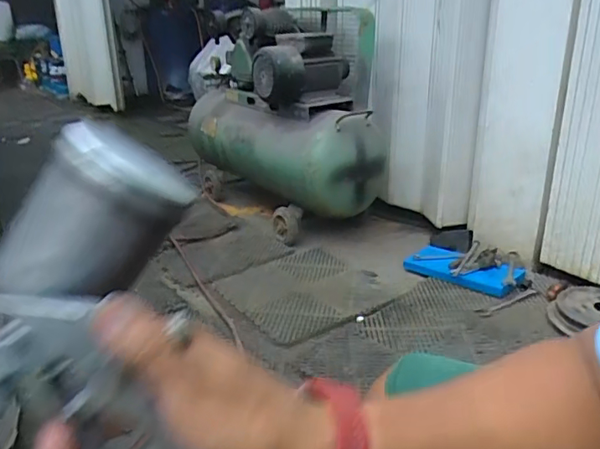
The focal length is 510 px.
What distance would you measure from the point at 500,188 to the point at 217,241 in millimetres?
910

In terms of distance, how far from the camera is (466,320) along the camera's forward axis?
127.6 cm

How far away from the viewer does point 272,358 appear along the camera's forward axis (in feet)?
3.903

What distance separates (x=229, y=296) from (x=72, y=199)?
3.946ft

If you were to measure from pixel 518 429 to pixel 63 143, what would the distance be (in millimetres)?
306

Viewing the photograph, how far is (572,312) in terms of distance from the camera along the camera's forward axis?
48.85 inches

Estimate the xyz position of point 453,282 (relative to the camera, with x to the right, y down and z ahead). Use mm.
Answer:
(426, 161, 1425)

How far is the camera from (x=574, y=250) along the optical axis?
1368mm

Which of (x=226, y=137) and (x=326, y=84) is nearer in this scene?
(x=326, y=84)

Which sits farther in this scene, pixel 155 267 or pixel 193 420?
pixel 155 267

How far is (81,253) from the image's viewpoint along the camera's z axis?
0.919ft

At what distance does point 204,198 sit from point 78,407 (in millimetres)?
1938

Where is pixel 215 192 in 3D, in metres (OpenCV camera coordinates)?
(-0.355, -0.136, 2.173)

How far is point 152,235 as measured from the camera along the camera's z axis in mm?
284

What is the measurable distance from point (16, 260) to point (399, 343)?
1.034 meters

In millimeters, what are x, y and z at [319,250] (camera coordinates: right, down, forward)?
(65, 84, 1694)

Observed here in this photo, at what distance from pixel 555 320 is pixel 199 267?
98.5 cm

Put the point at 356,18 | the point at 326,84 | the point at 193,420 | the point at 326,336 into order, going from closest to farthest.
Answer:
1. the point at 193,420
2. the point at 326,336
3. the point at 356,18
4. the point at 326,84

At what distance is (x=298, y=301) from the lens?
1398 mm

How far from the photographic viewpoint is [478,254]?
1481mm

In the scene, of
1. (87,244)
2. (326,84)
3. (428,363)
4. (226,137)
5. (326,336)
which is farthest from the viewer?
(226,137)

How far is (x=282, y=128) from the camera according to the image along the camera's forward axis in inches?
64.05

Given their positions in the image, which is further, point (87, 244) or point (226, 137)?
point (226, 137)
